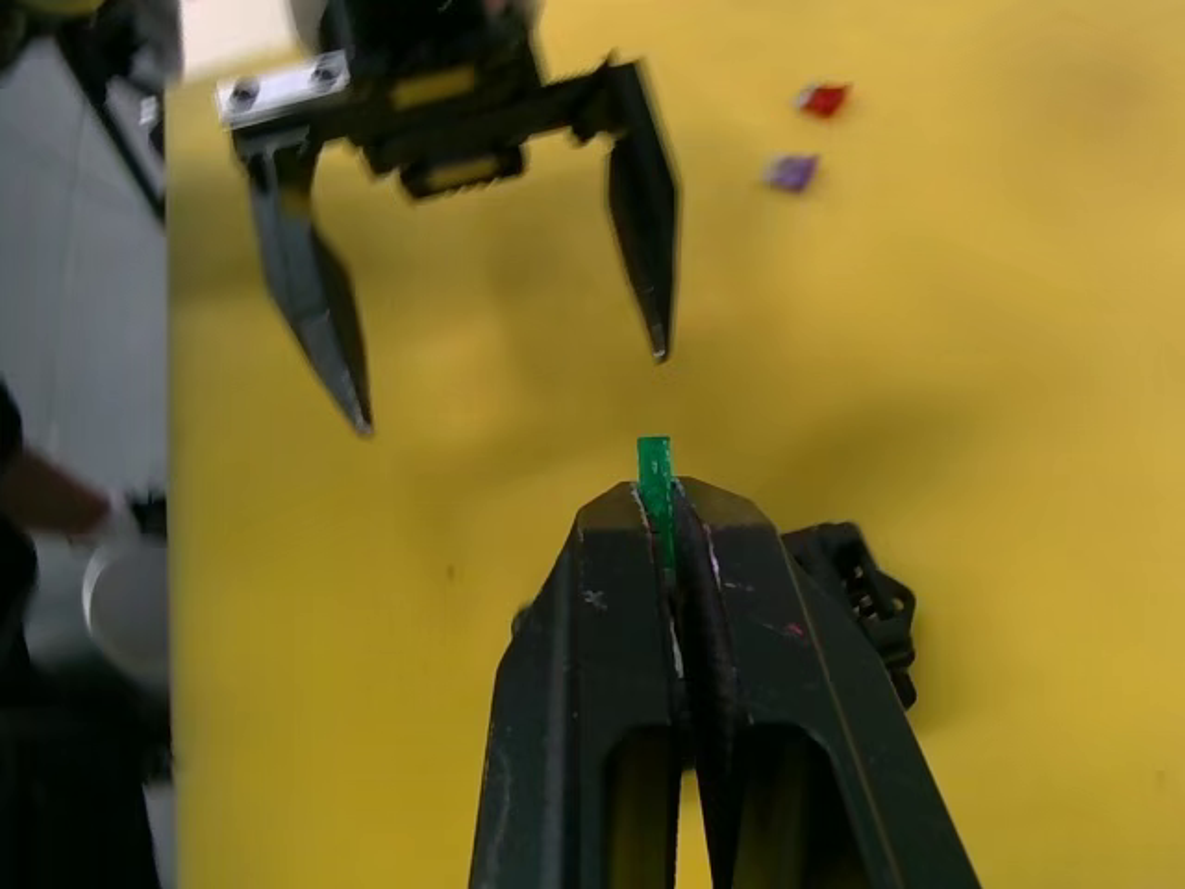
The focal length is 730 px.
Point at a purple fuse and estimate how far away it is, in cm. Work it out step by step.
Pixel: (791, 171)
Edge pixels: (765, 174), (813, 174)
Span in the image = 813 - 765 = 48 px
Real span ≈ 1.9 cm
Distance = focal length × real span / span in the image = 730 × 1.9 / 48 = 28.9 cm
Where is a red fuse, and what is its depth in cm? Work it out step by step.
Pixel: (821, 100)
Edge pixels: (799, 98), (843, 102)
Span in the image = √((843 - 799)² + (102 - 98)²) = 44 px
Real span ≈ 2.0 cm
Distance = focal length × real span / span in the image = 730 × 2.0 / 44 = 33.2 cm
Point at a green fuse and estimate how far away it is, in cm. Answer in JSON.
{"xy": [656, 476], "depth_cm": 9.1}
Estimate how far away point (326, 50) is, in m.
0.179
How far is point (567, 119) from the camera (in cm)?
20.5
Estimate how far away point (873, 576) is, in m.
0.180
